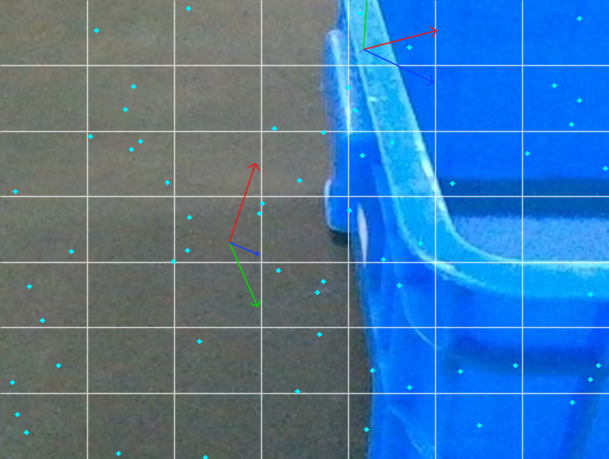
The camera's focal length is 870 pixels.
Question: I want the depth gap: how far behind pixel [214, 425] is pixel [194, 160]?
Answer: about 8.6 inches

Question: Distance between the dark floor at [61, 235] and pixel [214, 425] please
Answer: about 7.4 inches

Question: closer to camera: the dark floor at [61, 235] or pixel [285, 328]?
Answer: pixel [285, 328]

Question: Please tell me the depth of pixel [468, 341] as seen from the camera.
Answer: about 9.2 inches

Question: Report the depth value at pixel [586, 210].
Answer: about 21.3 inches

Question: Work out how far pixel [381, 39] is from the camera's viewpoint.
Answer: about 13.6 inches

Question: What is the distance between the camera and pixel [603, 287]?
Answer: about 8.5 inches

